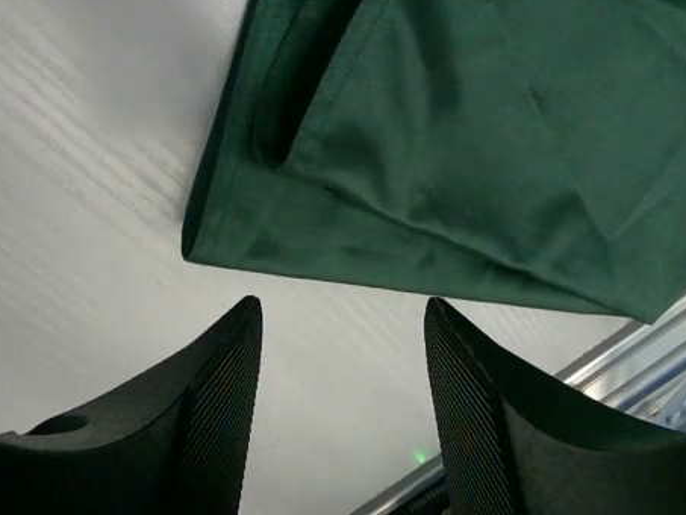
How far into the scene is the surface at 332,159, counting from the camera (centimetres)?

19.3 cm

Give an estimate of the distance between the surface at 386,261 and the surface at 332,159. I need it in centimetres.

4.9 cm

How far off is the surface at 259,338 from whoever took this picture (centimetres)?

14.5 cm

Which is closer to the camera if you compare the surface at 473,350 and the surface at 386,261?

the surface at 473,350

So how far away from us is the surface at 683,249 in this picture (centimetres)?

27.9 cm

Does the surface at 614,429 lie farther from the camera than the surface at 177,185?

no

